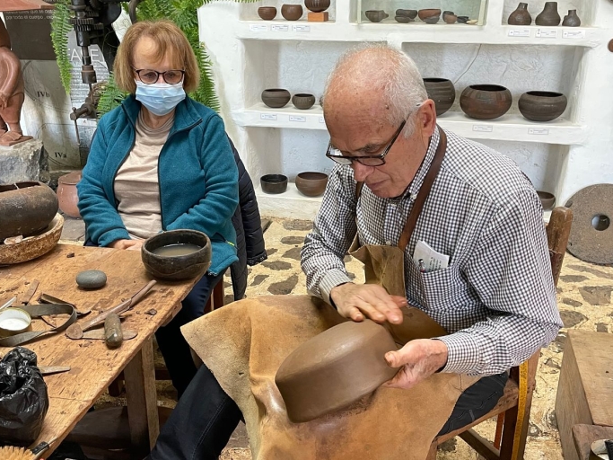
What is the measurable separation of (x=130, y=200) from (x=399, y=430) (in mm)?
1532

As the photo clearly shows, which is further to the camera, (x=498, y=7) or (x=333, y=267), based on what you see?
(x=498, y=7)

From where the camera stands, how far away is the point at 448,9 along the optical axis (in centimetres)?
410

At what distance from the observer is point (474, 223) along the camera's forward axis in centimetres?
146

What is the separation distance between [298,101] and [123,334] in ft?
10.4

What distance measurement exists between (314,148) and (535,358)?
352 centimetres

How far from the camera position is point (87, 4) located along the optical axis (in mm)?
3780

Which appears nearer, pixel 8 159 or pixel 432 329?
pixel 432 329

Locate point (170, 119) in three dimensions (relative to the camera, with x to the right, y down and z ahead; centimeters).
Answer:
(-58, -47, 242)

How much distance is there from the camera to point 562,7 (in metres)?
4.12

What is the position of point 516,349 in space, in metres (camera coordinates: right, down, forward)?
(0.52, 0.30, 1.43)

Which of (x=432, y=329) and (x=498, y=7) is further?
(x=498, y=7)

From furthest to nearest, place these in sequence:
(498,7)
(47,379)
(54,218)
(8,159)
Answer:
(8,159) → (498,7) → (54,218) → (47,379)

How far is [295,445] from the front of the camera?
1.40m

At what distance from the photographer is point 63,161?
5.47 metres

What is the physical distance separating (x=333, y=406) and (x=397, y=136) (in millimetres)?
662

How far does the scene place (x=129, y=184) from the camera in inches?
94.3

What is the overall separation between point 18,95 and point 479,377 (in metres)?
4.36

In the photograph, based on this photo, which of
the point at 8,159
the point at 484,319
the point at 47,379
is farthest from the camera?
the point at 8,159

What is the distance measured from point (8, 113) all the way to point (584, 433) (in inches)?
182

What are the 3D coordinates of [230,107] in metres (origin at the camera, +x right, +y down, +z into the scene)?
(-0.59, -0.94, 4.39)

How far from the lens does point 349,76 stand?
4.48 feet

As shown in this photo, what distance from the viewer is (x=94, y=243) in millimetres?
2364
